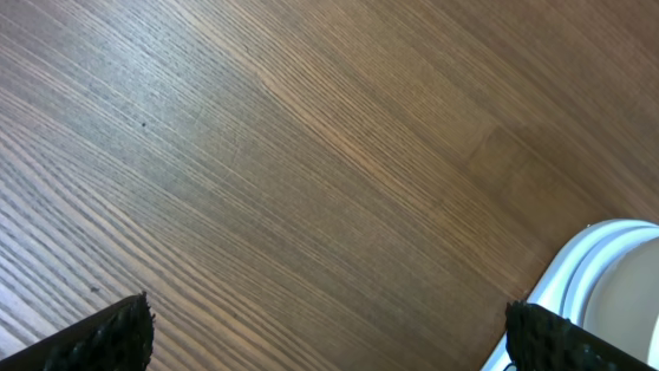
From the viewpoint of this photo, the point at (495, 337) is 296 millimeters away.
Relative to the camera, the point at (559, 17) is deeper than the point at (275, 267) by 45 millimeters.
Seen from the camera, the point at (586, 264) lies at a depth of 275 millimeters.
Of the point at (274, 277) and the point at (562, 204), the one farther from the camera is the point at (562, 204).
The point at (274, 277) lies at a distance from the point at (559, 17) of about 311 millimeters.
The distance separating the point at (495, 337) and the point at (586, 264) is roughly 87 millimeters.
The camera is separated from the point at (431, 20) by 293 millimeters.
